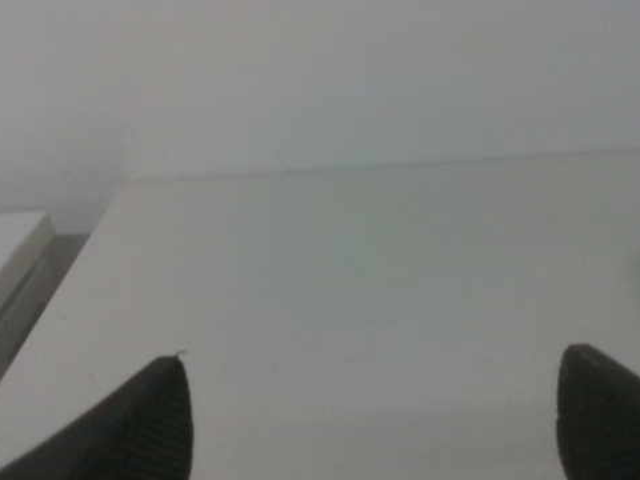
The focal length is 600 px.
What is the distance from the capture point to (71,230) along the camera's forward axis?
67.7 centimetres

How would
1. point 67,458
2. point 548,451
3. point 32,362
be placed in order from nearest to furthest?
point 67,458
point 548,451
point 32,362

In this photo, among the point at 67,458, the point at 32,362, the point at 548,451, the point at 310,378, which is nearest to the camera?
the point at 67,458

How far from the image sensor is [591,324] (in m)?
0.390

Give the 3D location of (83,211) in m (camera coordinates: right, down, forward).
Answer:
(-0.253, -0.031, 0.666)

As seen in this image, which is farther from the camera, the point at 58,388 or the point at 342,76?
the point at 342,76

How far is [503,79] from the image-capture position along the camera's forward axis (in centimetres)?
59.9

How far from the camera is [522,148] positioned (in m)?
0.637

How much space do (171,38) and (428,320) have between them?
1.201 ft

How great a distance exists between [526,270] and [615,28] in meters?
0.290

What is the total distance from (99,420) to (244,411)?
0.265 m

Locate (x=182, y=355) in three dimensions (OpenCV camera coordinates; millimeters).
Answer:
(-88, 74, 395)

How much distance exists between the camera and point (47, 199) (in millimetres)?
658

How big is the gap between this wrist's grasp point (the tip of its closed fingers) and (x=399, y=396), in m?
0.239

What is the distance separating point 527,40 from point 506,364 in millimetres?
358

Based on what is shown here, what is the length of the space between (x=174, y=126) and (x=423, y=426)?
1.363 feet

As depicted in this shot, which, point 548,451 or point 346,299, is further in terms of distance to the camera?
point 346,299

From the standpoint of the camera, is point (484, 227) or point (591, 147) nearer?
point (484, 227)

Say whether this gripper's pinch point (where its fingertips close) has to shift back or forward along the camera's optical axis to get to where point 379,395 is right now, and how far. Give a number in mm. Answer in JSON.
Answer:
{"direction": "forward", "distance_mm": 230}

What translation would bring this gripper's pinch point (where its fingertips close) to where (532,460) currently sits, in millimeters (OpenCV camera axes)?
(97, 81, 183)

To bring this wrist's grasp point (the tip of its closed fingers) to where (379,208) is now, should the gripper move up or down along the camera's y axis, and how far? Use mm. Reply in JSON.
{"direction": "up", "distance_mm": 60}

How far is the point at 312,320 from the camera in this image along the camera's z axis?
41.4 cm

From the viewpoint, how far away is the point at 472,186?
1.909 feet

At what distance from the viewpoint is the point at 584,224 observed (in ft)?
1.659

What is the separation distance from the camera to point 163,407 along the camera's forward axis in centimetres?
10.5

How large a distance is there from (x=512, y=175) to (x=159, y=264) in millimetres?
348

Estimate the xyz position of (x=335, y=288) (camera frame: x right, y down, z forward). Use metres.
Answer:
(0.011, 0.036, 0.447)
